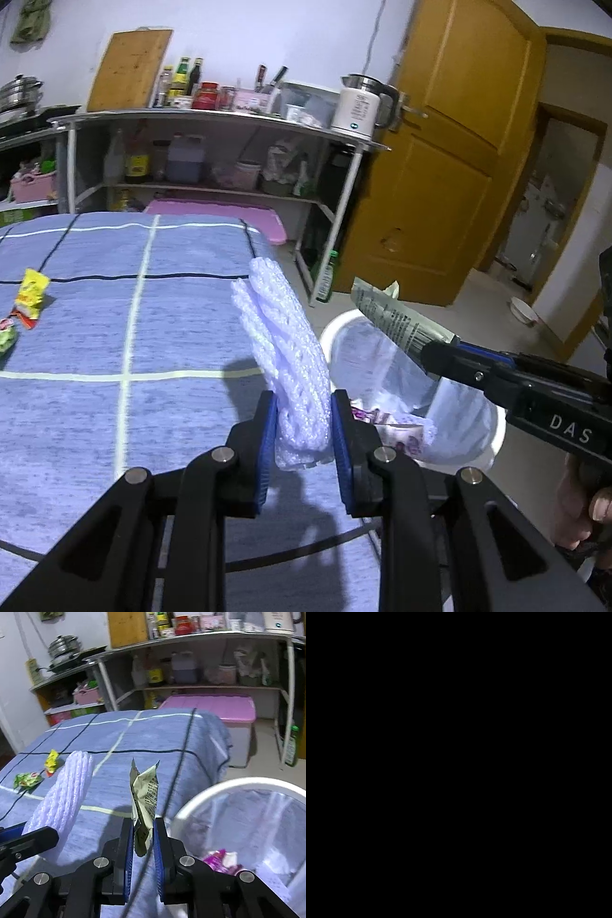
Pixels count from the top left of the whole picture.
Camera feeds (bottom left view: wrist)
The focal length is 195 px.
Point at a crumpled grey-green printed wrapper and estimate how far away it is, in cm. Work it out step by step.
Position in the image: (144, 794)
Edges: (142, 856), (144, 771)
Size in the image = √((144 - 142)² + (856 - 771)²) = 85 px
Actual size ≈ 6.7 cm
Distance from the camera = focal length × actual size / size in the image = 195 × 6.7 / 85 = 15.4 cm
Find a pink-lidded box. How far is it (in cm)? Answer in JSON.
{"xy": [209, 706], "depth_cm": 96.0}
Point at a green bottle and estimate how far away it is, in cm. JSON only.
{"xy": [292, 747], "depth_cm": 81.0}
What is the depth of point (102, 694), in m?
1.10
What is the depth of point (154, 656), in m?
1.13
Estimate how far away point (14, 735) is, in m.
1.30
